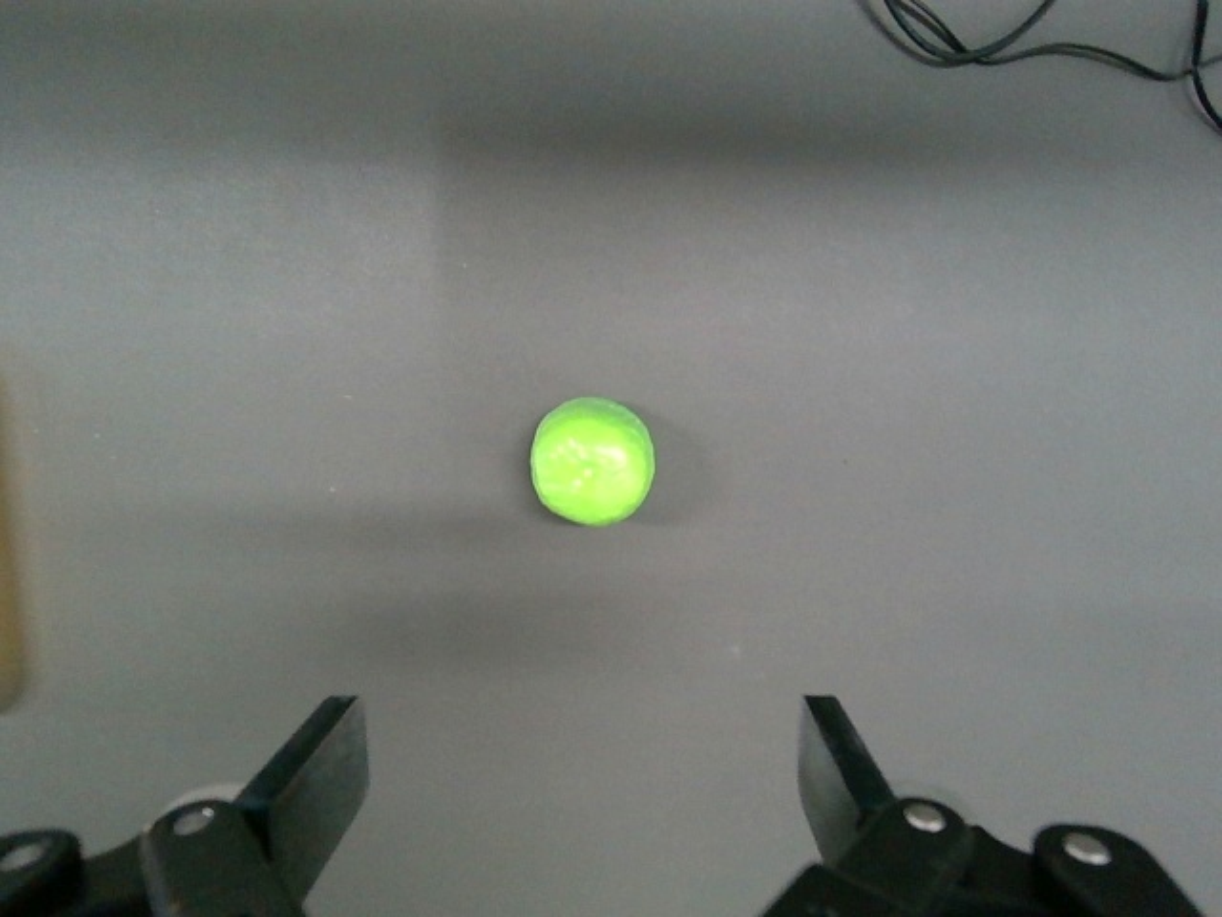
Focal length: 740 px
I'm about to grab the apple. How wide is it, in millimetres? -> 71mm.
